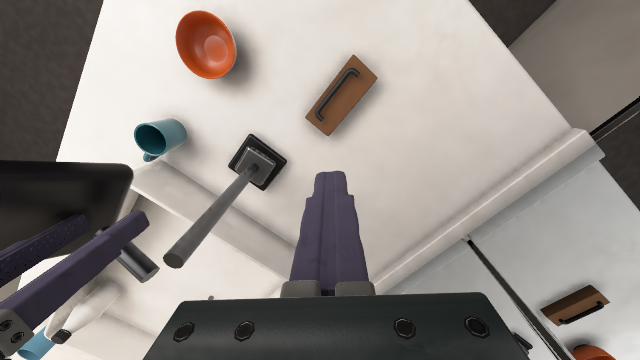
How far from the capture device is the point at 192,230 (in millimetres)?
268

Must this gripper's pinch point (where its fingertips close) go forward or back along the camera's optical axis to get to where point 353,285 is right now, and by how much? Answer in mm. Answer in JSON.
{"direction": "back", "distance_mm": 96}

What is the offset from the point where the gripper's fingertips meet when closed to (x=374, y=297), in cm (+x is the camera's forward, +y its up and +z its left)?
(-11.0, -2.9, -0.6)

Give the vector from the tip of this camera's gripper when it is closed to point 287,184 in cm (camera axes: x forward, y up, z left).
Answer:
(36.2, -0.9, 8.5)

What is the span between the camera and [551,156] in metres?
0.446

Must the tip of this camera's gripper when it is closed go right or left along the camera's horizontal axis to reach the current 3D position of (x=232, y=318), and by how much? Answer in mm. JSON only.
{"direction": "left", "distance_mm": 30}

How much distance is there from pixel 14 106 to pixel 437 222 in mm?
2393

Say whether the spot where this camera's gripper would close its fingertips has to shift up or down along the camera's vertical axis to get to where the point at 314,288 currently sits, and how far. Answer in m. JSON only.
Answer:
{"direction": "down", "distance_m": 0.033}

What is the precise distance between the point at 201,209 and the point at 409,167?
1.522 ft

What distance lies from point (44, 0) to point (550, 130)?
7.058ft

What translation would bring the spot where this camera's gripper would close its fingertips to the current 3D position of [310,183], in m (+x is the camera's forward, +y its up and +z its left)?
(0.358, -0.007, 0.030)

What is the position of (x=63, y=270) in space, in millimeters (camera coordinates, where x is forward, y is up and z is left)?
(141, -56, 160)

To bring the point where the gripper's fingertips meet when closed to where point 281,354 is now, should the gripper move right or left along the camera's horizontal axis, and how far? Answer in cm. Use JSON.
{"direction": "left", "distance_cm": 1.6}

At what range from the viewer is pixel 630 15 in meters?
0.690

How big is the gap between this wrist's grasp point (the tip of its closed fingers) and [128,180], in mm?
201

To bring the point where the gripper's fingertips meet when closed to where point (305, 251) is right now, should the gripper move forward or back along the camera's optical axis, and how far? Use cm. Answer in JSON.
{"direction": "back", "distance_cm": 7.8}

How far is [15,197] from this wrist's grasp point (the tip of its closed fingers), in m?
0.236

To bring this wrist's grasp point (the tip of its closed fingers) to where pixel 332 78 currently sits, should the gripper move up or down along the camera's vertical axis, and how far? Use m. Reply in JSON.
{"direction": "up", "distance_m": 0.195}

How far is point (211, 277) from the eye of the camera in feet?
2.211

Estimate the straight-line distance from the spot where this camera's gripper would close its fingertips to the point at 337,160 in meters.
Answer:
0.335
